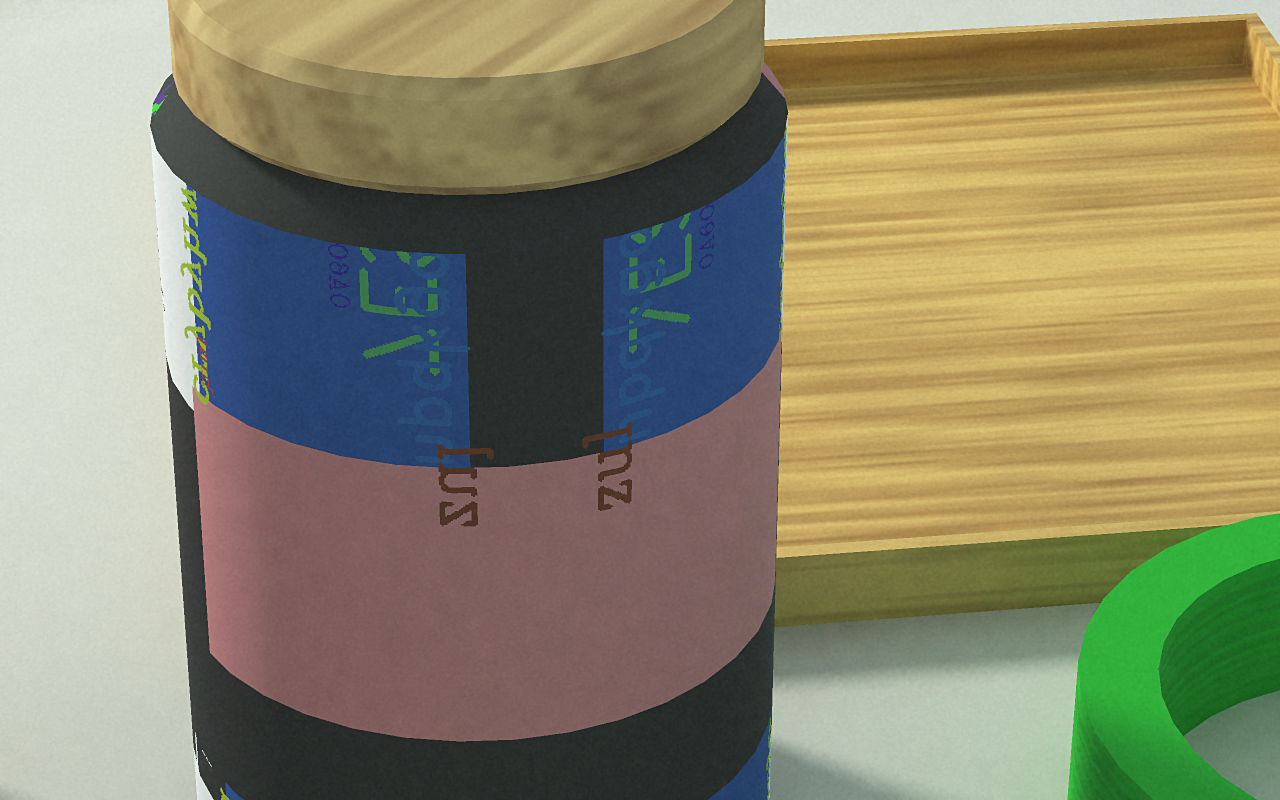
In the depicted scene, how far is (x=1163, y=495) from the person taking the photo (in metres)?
0.580

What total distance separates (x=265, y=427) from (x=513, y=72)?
0.188 ft

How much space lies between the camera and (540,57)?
0.417m

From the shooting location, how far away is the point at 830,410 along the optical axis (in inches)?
23.77

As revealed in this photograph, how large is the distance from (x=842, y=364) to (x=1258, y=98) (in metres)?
0.139

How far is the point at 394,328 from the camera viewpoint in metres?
0.423

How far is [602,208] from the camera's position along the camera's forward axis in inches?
16.62

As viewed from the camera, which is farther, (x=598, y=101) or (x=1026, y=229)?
(x=1026, y=229)

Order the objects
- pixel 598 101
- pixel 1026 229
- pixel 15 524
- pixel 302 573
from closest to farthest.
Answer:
pixel 598 101 → pixel 302 573 → pixel 15 524 → pixel 1026 229

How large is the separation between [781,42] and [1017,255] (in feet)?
0.274

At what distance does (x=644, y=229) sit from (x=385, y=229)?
0.030m

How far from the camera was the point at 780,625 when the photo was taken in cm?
55.2

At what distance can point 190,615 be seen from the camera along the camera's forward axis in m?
0.474

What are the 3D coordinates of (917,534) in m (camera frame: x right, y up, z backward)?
(0.044, -0.021, -0.570)

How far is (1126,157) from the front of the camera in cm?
68.8

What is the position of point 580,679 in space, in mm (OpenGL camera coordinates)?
(-7, -35, -450)

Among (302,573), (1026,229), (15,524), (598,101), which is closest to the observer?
(598,101)

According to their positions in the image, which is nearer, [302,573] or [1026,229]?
[302,573]

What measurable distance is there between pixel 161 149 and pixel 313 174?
1.09 inches

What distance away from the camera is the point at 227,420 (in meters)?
0.444

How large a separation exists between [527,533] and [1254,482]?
185mm

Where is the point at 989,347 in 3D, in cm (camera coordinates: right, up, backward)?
(6.0, 0.9, -62.3)

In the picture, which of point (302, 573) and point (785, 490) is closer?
point (302, 573)
